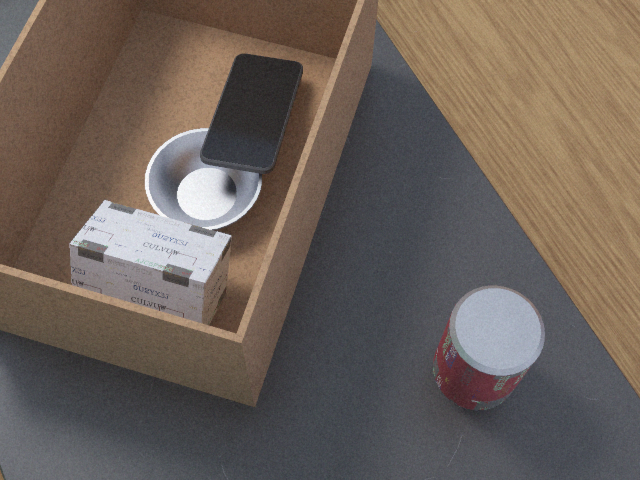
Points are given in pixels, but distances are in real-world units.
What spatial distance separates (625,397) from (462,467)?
0.16 metres

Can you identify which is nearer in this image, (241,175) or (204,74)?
(241,175)

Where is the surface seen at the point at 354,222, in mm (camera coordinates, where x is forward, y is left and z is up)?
(844, -33, 17)

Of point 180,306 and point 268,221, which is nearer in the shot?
point 180,306

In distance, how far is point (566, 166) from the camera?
1.65 m

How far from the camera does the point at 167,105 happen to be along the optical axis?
35.26 inches

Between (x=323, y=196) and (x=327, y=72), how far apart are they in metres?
0.16

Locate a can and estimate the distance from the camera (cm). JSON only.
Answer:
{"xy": [487, 347], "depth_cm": 67.6}

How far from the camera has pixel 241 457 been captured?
0.75 meters

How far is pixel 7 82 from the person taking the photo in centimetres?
71.5

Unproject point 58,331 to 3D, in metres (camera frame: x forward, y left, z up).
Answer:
(0.735, 0.217, -0.076)

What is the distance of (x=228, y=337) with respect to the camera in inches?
24.17

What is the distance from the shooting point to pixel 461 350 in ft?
2.22

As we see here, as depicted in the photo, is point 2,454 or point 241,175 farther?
point 241,175

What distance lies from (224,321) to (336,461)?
15.9 centimetres

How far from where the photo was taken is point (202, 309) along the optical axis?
2.411 ft

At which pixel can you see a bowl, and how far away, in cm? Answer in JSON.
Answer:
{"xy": [198, 185], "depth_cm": 85.1}

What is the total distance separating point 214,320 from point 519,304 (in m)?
0.27

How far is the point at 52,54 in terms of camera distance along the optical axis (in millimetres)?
778
